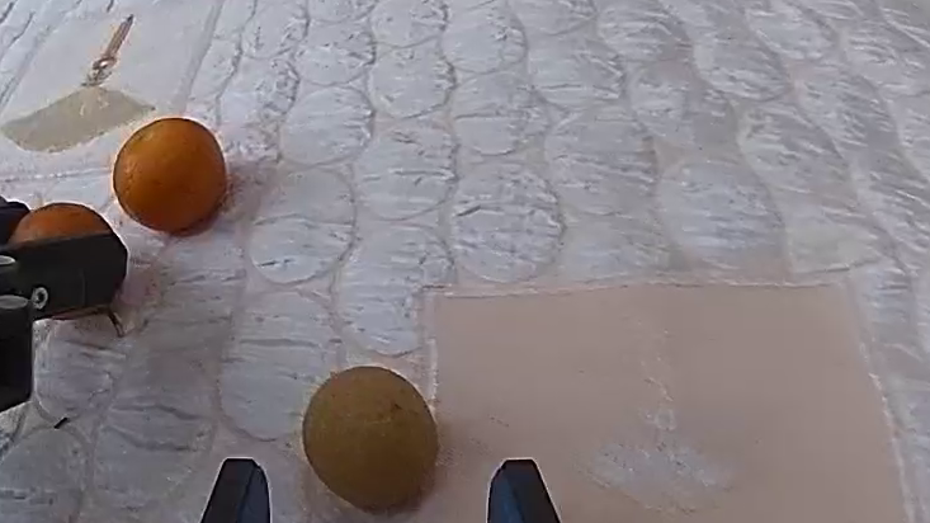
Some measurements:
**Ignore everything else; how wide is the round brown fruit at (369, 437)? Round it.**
About 3 cm

